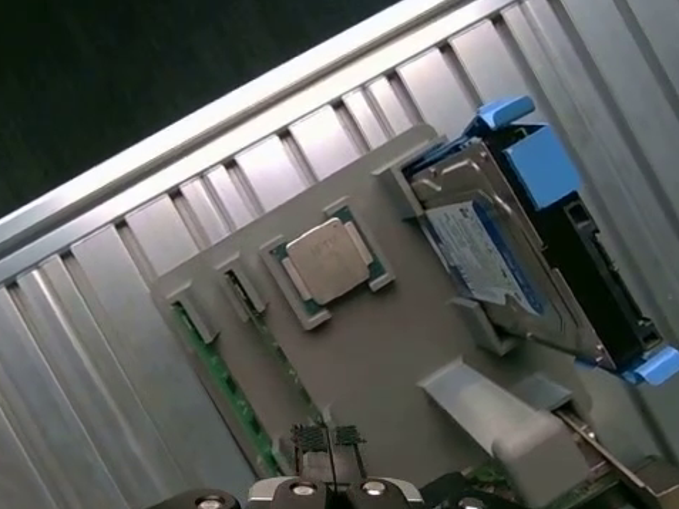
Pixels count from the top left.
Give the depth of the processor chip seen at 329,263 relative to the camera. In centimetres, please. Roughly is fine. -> The depth is 34 cm.
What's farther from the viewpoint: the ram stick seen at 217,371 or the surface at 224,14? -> I think the surface at 224,14.
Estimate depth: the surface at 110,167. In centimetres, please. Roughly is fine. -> About 35 cm.
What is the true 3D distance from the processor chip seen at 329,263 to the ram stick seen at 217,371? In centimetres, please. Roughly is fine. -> Looks like 9 cm.
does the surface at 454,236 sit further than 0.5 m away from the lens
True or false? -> false
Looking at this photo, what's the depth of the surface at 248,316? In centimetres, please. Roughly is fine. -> It's roughly 32 cm from the lens.
